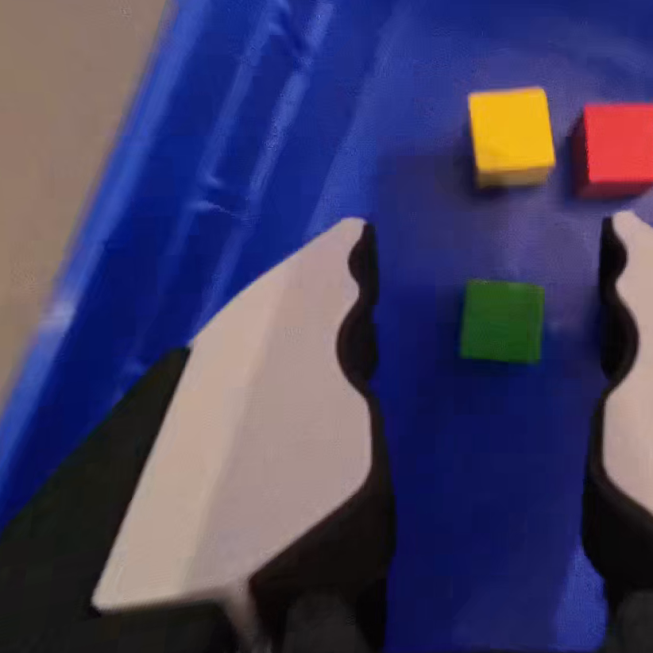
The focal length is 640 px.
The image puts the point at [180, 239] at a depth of 0.16 m.
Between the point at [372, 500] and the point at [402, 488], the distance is 0.15 m.
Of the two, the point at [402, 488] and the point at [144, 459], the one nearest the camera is the point at [144, 459].
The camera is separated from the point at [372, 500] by 0.08 m.
